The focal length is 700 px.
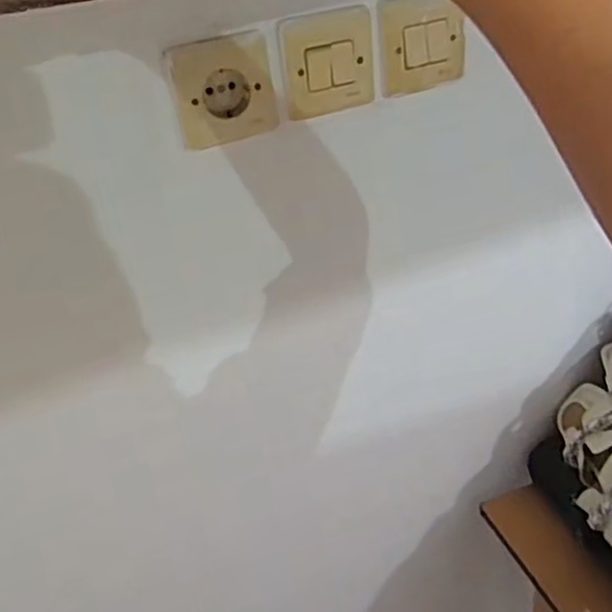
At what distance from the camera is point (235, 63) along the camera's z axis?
22.18 inches

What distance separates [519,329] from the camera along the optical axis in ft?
2.925

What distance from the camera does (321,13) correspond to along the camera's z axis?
564 millimetres

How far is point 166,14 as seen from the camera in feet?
1.809

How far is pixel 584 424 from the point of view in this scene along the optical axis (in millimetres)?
856

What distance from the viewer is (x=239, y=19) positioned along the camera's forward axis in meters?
0.562

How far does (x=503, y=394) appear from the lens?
35.94 inches

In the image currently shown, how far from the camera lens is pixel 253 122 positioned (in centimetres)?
58.9
